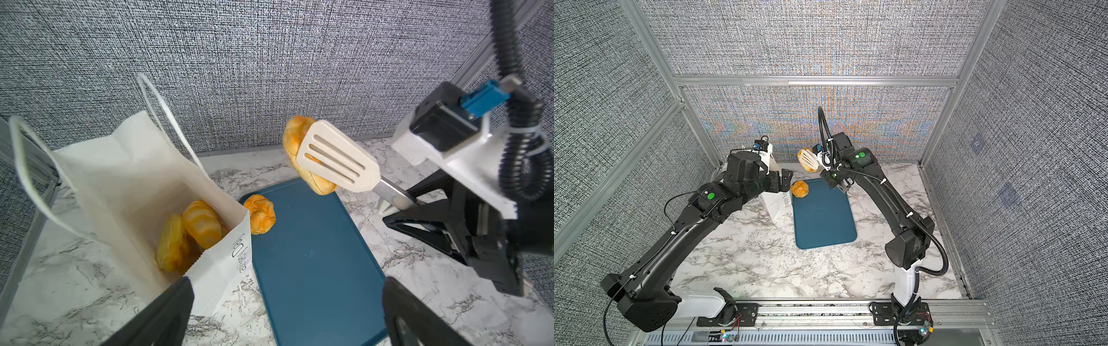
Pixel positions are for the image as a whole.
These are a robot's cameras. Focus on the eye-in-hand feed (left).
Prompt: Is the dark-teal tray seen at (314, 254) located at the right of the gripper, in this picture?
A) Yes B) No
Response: A) Yes

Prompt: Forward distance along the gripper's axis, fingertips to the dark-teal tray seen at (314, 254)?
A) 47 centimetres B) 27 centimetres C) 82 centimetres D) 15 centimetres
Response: B) 27 centimetres

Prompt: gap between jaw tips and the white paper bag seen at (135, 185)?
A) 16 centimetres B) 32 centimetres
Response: B) 32 centimetres

